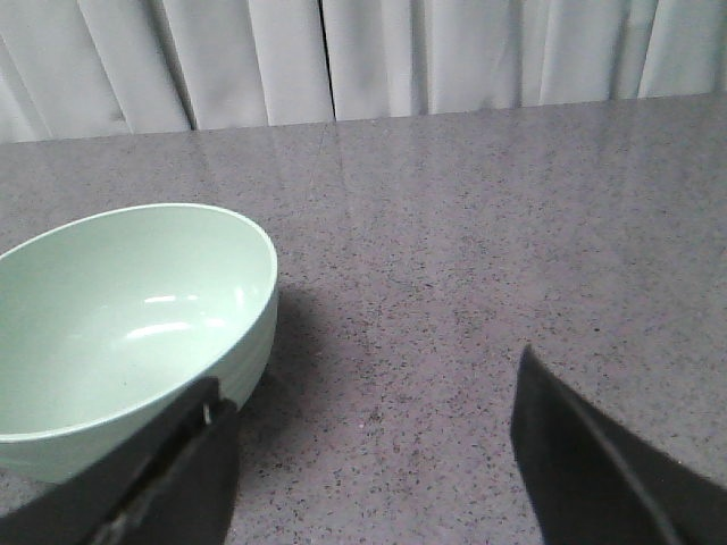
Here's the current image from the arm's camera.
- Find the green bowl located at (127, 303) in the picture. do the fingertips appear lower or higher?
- lower
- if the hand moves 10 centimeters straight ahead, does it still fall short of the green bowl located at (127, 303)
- yes
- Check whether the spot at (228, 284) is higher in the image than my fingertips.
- yes
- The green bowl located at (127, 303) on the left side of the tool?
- yes
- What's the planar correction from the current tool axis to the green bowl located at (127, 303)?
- left: 17.5 centimeters / down: 10.3 centimeters
